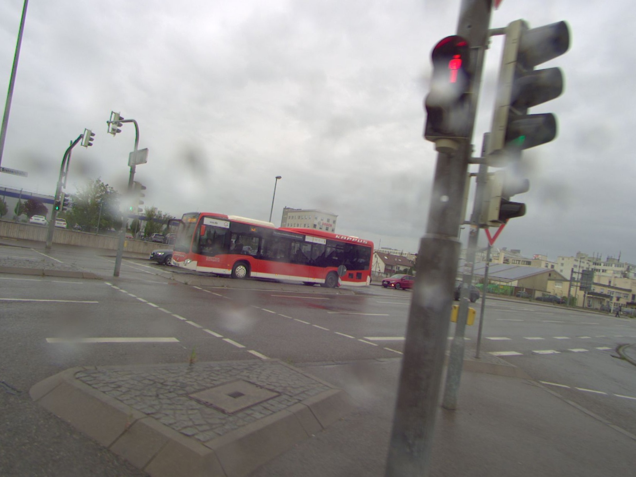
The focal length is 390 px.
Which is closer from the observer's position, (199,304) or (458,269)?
(458,269)

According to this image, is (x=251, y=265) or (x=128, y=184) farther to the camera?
(x=251, y=265)

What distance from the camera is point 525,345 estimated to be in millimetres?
12414

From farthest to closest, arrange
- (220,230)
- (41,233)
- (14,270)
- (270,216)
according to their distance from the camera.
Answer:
(270,216) > (41,233) > (220,230) > (14,270)

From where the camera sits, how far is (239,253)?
63.0 feet

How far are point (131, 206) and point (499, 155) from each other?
13.7 meters

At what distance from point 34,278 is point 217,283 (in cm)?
614

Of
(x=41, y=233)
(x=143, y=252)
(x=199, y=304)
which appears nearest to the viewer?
(x=199, y=304)

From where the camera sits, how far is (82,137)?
20.6 m

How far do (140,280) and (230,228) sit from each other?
6124 mm

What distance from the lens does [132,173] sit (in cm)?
1394

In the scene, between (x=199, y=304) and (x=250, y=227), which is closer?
(x=199, y=304)

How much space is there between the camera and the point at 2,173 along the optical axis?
11.4 m

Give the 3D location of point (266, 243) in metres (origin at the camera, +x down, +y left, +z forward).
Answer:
(0.28, 3.01, 22.95)

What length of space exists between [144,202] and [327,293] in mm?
9381

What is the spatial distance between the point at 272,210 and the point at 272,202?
2.14 feet

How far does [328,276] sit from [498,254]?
14.3m

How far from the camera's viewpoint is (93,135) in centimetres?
2080

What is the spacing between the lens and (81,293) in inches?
354

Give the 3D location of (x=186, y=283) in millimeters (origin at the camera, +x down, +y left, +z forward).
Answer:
(1609, 4868, 14372)

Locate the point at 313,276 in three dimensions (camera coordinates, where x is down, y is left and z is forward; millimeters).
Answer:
(2095, 261, 22125)

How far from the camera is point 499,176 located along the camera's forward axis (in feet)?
15.2

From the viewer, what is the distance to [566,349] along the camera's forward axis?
1326cm
